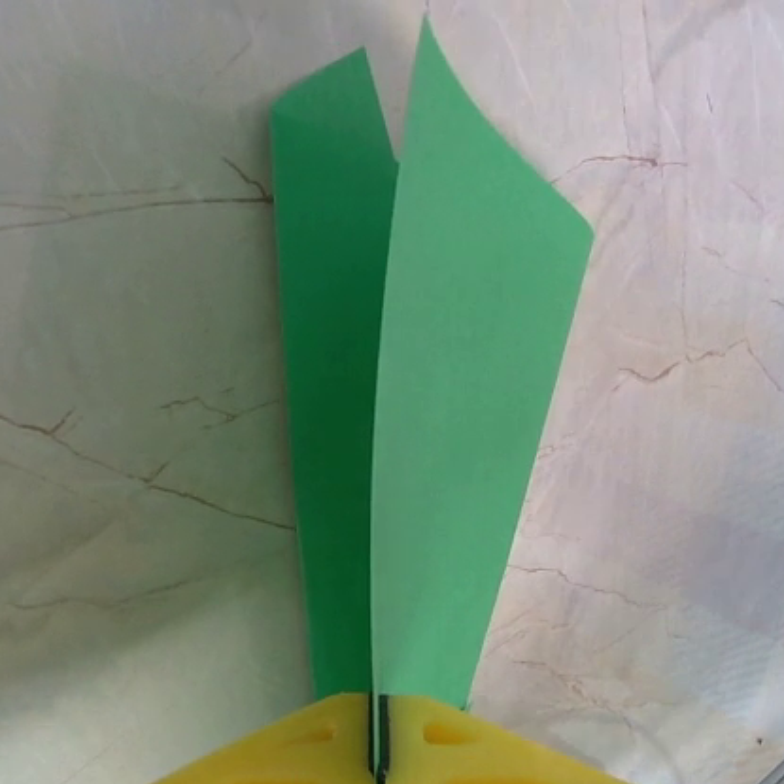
In the wrist camera image, what side-to-side and up-down translation aligns the tool tip with the green paper at x=333, y=159 in cm?
=> left 0.6 cm, then up 6.5 cm
How far ahead, along the approach direction, is the green paper at x=333, y=159 from the gripper fingers in cm?
=> approx. 3.8 cm
